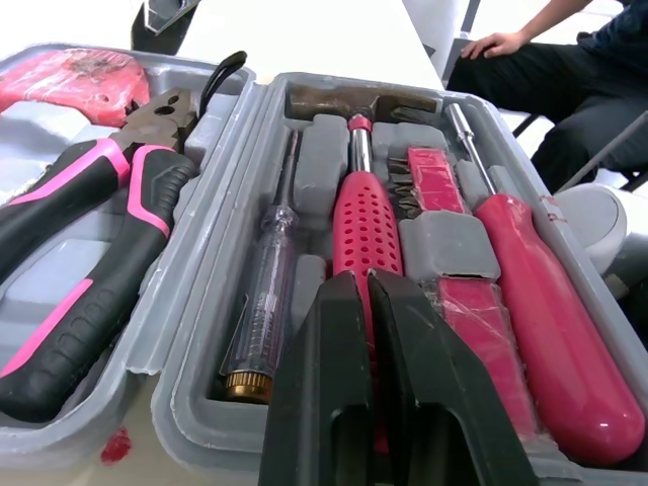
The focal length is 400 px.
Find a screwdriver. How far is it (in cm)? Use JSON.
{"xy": [259, 338], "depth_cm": 9.7}
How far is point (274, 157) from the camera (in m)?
0.149
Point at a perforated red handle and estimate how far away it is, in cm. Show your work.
Pixel: (366, 235)
Endpoints: (333, 266), (401, 266)
Size in pixels = 401 - 333 = 68 px
Physical size: about 2.0 cm
Depth = focal length * physical size / size in pixels = 400 * 2.0 / 68 = 11.8 cm
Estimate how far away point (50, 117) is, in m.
0.152
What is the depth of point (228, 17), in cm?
35.5
